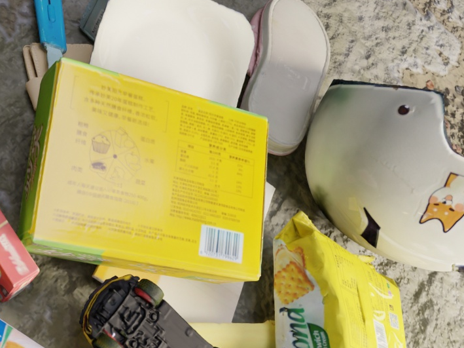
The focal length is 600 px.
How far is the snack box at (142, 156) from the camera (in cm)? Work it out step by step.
Endpoints: (28, 153), (263, 190)
Actual span: about 21.0 cm
Apparent span = sqrt((263 - 28)^2 + (190 - 153)^2) = 238 px
Depth = focal length * actual span / apparent span = 600 * 21.0 / 238 = 52.9 cm
